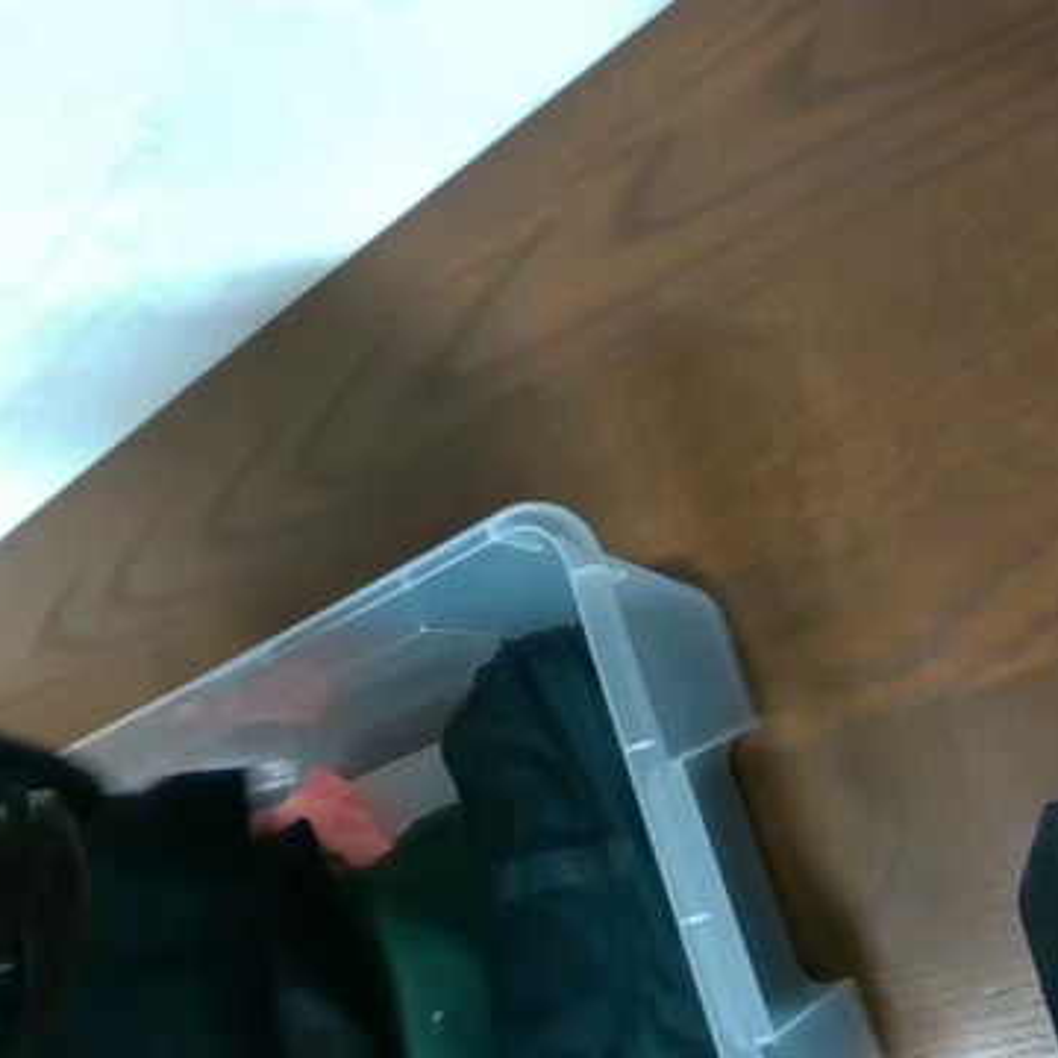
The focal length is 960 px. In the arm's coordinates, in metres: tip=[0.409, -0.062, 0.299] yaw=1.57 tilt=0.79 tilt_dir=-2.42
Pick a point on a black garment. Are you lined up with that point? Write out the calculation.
Black garment: pixel (592, 974)
Spot straight below the gripper: (1025, 714)
Offset right in the picture ≈ -0.142 m
Offset up in the picture ≈ -0.098 m
Picture right, in the arm's axes = (cos(yaw), sin(yaw)) = (cos(1.57), sin(1.57)) = (0.001, 1.000)
Picture up, in the arm's axes = (-sin(yaw), cos(yaw)) = (-1.000, 0.001)
Move = offset right * picture right + offset up * picture up = -0.142 * (0.001, 1.000) + (-0.098) * (-1.000, 0.001) = (0.098, -0.142) m
Goal = tip + move = (0.409, -0.062) + (0.098, -0.142) = (0.507, -0.204) m
Distance to move = sqrt(0.098^2 + (-0.142)^2) = 0.173 m
Lined up (within 0.02 m)? 0.173 >= 0.02, so no
